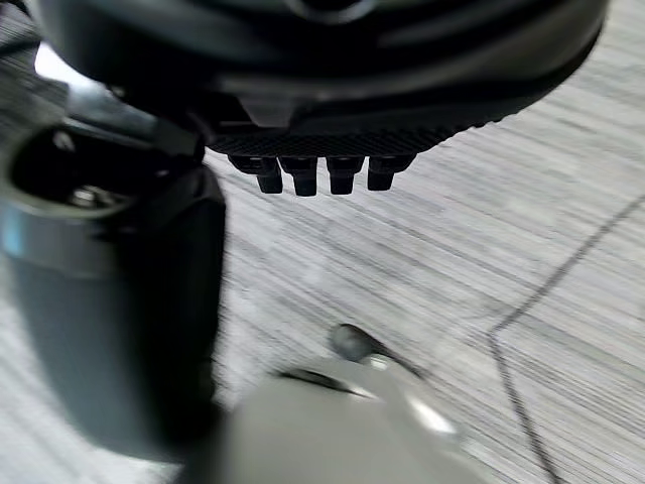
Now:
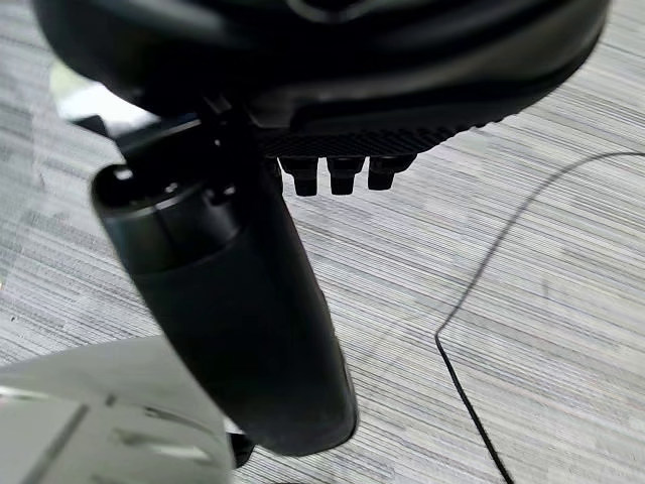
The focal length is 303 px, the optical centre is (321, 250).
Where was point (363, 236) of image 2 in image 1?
[432, 230]
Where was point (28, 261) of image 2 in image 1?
hidden
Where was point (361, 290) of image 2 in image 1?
[423, 285]
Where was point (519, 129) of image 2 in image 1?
[628, 128]
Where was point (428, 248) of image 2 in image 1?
[504, 249]
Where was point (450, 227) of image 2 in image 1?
[533, 229]
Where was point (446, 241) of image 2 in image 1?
[526, 244]
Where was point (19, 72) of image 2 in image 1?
hidden
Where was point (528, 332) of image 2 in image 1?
[613, 355]
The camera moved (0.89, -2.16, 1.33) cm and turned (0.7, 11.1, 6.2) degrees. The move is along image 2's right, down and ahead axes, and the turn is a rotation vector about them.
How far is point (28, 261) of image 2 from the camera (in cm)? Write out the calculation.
Match in image 1: hidden, so can't triangulate
Estimated depth ≈ 64.8 cm
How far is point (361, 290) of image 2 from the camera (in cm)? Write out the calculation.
Match in image 1: (423, 285)
Lens distortion: small
With the camera's turn undone = (423, 285) rotated by (-0.7, -11.1, -6.2) degrees = (364, 279)
Disparity in y = 279 − 290 = -11 px
Pixels from centre = 279 − 250 = 29 px
Depth = (focal length × move down − pixels from centre × move ahead) / disparity = (303 × (-2.16) − 29 × 1.33) / (-11) = (-654.48 − 38.57) / (-11) = -693.05 / (-11) = 63.0 cm
